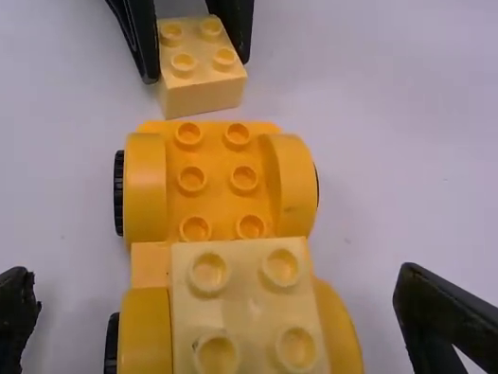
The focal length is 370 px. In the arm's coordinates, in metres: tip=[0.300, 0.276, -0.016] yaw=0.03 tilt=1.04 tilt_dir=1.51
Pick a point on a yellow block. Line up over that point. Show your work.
Yellow block: pixel (204, 75)
Where the gripper would land: (215, 287)
Error right in the picture ≈ -0.004 m
Error up in the picture ≈ 0.077 m
Picture right, in the arm's axes = (cos(yaw), sin(yaw)) = (cos(0.03), sin(0.03)) = (1.000, 0.030)
Picture up, in the arm's axes = (-sin(yaw), cos(yaw)) = (-0.030, 1.000)
Move = error right × picture right + error up × picture up = -0.004 × (1.000, 0.030) + 0.077 × (-0.030, 1.000) = (-0.006, 0.077) m
Goal = tip + move = (0.300, 0.276) + (-0.006, 0.077) = (0.294, 0.353) m
Distance to move = √((-0.006)² + 0.077²) = 0.077 m
Lined up already (within 0.02 m)? 0.077 ≥ 0.02, so no
